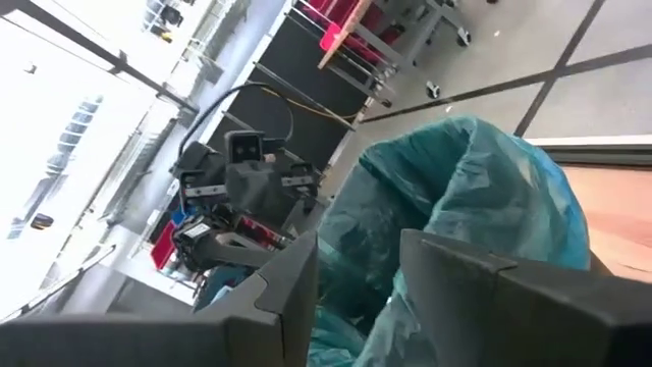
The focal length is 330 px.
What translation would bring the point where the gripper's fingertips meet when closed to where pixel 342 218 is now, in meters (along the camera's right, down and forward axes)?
(0.005, 0.017, 0.242)

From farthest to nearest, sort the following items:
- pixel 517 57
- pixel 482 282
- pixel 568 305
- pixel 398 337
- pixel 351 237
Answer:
pixel 517 57 > pixel 351 237 > pixel 398 337 > pixel 482 282 > pixel 568 305

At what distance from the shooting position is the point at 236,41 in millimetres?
4518

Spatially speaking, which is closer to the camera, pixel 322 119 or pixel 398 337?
pixel 398 337

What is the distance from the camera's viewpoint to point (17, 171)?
3.321 metres

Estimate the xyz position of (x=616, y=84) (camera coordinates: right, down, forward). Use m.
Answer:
(1.201, -0.420, 1.357)

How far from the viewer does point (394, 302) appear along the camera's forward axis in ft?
0.578

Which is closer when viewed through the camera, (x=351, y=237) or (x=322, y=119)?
(x=351, y=237)

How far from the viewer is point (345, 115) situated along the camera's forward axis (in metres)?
4.739

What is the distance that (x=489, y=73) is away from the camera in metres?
2.308

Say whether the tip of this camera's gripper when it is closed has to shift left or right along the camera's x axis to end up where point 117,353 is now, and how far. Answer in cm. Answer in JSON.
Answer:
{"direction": "left", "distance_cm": 3.4}

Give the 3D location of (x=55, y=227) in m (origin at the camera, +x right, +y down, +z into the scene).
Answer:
(-3.382, 0.528, 4.054)

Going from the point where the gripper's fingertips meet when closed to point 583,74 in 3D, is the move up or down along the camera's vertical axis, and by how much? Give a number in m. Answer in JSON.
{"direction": "up", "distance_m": 0.540}

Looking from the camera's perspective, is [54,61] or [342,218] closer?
[342,218]

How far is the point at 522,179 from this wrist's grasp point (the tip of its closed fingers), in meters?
0.117

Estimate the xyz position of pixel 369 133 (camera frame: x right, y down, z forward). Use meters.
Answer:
(0.513, -0.646, 4.084)

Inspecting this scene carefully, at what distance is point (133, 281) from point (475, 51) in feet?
15.889

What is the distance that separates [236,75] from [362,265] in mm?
4723

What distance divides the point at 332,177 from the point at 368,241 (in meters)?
3.998

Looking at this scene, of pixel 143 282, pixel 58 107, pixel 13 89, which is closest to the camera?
pixel 13 89

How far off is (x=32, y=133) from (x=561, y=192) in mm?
4394

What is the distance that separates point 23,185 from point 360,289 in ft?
14.669

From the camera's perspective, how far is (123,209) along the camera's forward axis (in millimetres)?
4607

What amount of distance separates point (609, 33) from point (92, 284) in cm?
569.2

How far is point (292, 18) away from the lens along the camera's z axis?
4437mm

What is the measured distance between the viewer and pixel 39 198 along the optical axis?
12.062ft

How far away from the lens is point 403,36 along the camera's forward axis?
131.66 inches
